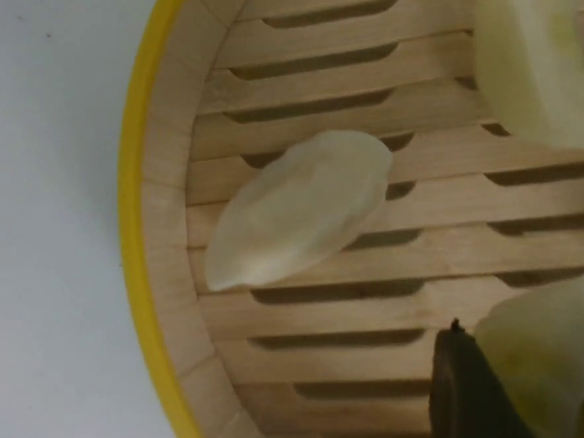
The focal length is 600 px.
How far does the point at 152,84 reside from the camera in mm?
171

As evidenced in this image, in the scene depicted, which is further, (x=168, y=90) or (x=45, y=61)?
(x=45, y=61)

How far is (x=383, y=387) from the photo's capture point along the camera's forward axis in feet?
0.585

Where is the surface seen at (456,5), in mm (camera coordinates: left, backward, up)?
(-50, -184, 65)

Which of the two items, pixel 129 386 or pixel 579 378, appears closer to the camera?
pixel 579 378

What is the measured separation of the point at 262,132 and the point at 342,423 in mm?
94

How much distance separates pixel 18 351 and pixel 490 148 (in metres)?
0.199

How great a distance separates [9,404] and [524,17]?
0.770 feet

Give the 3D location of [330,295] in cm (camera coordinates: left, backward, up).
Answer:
(-1.2, -18.4, -2.4)

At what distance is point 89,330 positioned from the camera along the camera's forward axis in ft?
0.785

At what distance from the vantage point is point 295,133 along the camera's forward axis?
19.1 centimetres

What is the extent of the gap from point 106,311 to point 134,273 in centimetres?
8.1

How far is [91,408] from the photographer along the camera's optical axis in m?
0.235

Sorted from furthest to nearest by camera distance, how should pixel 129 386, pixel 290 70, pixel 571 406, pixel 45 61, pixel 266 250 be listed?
pixel 45 61 > pixel 129 386 > pixel 290 70 > pixel 266 250 > pixel 571 406

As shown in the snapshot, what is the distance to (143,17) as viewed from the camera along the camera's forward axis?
0.815ft

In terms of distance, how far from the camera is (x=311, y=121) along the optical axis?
0.191 meters

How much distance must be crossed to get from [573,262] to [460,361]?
8.9 cm

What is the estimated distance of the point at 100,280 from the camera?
9.46 inches

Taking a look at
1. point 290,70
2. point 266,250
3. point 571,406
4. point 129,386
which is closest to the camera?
point 571,406

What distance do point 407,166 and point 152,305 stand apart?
0.086m

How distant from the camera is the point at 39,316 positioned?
245 millimetres

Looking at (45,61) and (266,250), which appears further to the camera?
(45,61)

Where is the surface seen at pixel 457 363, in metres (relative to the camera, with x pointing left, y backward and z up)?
(-0.027, -0.097, -0.023)
